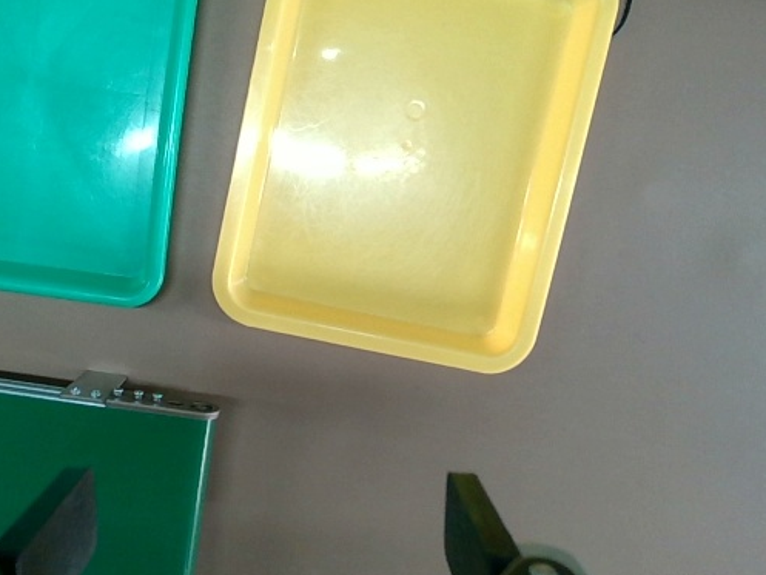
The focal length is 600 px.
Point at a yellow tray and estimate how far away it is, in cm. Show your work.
Location: (429, 63)
Edge pixels: (248, 100), (574, 173)
Size in pixels = √((574 - 248)² + (173 - 100)²) = 334 px
Real size ≈ 26.0 cm
Depth = focal length · real size / size in pixels = 600 · 26.0 / 334 = 46.7 cm
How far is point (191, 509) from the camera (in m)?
0.447
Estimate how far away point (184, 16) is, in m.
0.452
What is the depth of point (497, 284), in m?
0.502
